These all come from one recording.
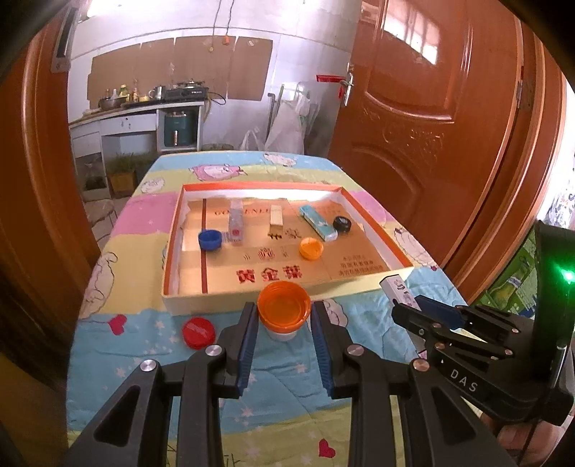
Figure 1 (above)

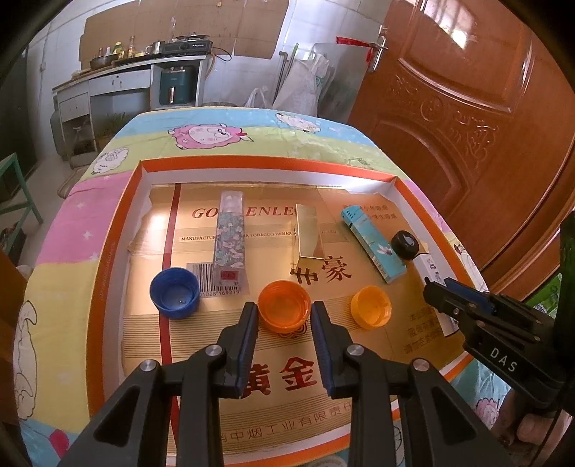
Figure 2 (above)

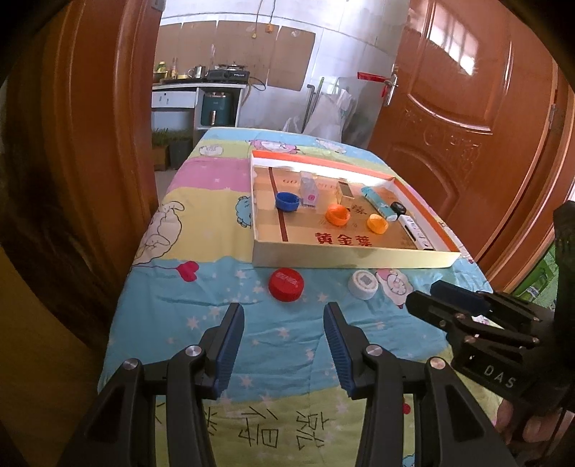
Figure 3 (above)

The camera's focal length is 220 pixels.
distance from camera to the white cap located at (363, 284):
201 mm
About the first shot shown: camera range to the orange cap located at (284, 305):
120 mm
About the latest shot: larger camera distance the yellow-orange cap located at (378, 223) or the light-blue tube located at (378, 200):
the light-blue tube
